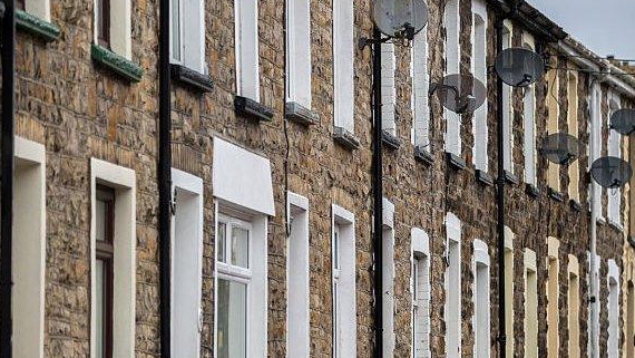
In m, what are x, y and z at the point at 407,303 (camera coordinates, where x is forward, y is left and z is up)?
(27.15, -1.12, -1.55)

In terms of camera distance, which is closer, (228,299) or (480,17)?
(228,299)

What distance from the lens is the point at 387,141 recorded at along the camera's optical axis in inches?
1028

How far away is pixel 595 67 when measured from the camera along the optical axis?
3911cm

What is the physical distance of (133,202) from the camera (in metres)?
18.0

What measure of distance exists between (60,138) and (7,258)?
5.13ft

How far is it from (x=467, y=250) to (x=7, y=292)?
1591 cm

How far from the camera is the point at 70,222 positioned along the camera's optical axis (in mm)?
16606

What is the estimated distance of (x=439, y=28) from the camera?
2911 centimetres

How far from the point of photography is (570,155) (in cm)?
3399

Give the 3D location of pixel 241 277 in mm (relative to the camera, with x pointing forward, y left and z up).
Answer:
(21285, 746, -958)

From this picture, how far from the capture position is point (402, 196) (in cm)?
2702

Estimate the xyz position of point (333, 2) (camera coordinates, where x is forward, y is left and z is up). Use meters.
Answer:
(24.76, -0.18, 2.00)

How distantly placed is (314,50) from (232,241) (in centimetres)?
336

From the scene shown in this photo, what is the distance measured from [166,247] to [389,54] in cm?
841

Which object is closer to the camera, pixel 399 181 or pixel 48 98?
pixel 48 98

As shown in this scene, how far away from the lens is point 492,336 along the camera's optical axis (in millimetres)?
31642

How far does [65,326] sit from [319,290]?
7423mm

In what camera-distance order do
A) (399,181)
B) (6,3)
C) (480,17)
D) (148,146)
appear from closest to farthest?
1. (6,3)
2. (148,146)
3. (399,181)
4. (480,17)

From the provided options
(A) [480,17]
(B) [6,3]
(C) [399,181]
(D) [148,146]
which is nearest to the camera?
(B) [6,3]

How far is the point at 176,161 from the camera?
19094 mm

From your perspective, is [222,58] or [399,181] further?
[399,181]

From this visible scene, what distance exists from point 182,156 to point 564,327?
1857 centimetres
